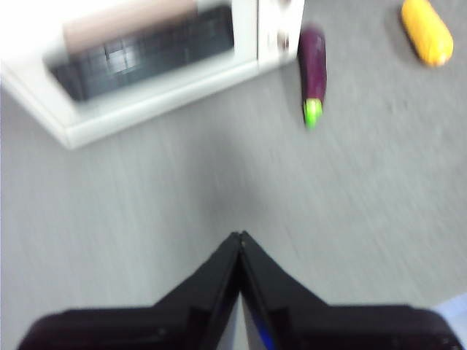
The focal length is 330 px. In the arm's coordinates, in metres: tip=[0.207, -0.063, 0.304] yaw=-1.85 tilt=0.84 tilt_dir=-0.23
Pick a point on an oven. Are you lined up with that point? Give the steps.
Oven: pixel (146, 58)
Where the gripper would land if lowered straight down: (255, 319)
Gap right in the image ~ -0.123 m
Gap up in the image ~ 0.287 m
Image right, in the arm's axes = (cos(yaw), sin(yaw)) = (cos(-1.85), sin(-1.85)) = (-0.276, -0.961)
Image up, in the arm's axes = (-sin(yaw), cos(yaw)) = (0.961, -0.276)
Move = gap right * image right + gap up * image up = -0.123 * (-0.276, -0.961) + 0.287 * (0.961, -0.276) = (0.310, 0.039) m
Goal = tip + move = (0.207, -0.063) + (0.310, 0.039) = (0.517, -0.024) m
Distance to move = sqrt(0.310**2 + 0.039**2) = 0.312 m
Lined up (within 0.02 m)? 0.312 >= 0.02, so no
